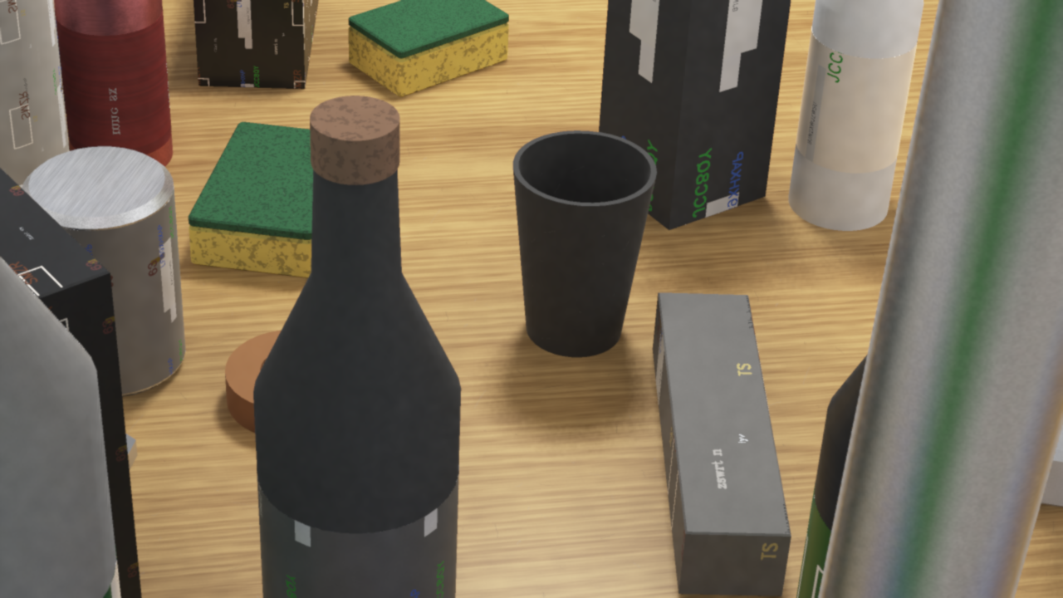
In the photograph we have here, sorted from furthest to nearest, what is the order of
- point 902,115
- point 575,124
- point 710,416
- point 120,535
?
1. point 575,124
2. point 902,115
3. point 710,416
4. point 120,535

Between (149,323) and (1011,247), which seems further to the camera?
(149,323)

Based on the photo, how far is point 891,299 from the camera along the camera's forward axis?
0.475m

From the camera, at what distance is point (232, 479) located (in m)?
0.967

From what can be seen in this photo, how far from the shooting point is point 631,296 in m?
1.108

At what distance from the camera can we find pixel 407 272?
1118mm

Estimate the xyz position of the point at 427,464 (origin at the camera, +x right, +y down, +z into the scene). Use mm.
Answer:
(-37, 60, 713)

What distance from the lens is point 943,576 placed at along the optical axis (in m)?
0.500

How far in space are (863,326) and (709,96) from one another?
15.7 centimetres

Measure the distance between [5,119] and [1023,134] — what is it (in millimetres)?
758

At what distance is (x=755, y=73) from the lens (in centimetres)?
113.7

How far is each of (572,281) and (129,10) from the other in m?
0.309

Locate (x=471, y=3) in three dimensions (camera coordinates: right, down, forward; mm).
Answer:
(-40, -196, 1317)

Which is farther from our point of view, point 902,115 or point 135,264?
point 902,115

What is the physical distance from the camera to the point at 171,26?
1.346m

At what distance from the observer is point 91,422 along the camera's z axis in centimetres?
64.1

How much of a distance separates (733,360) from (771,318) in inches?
4.12
